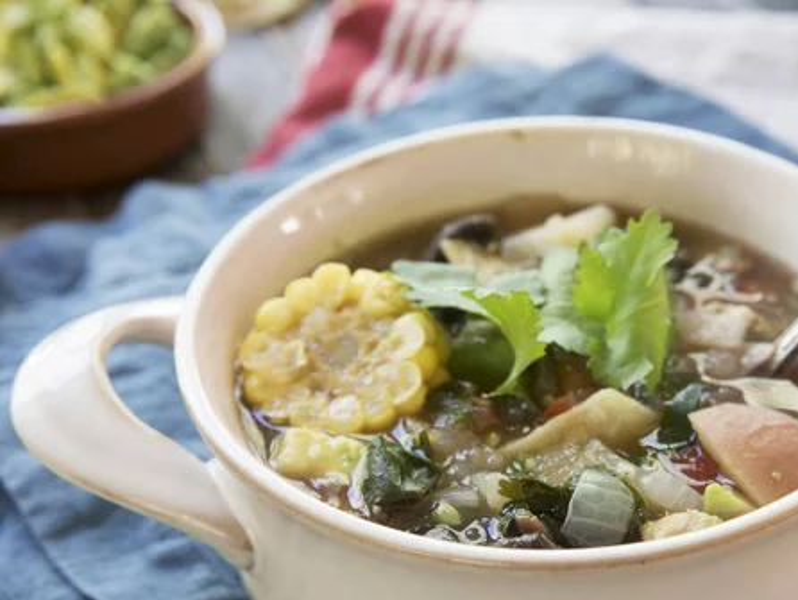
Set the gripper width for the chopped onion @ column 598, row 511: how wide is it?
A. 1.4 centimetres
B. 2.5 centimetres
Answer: A
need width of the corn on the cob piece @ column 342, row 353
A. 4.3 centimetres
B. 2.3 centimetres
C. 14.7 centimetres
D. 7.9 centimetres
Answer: A
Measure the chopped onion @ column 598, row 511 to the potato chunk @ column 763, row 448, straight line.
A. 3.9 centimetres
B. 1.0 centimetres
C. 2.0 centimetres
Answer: A
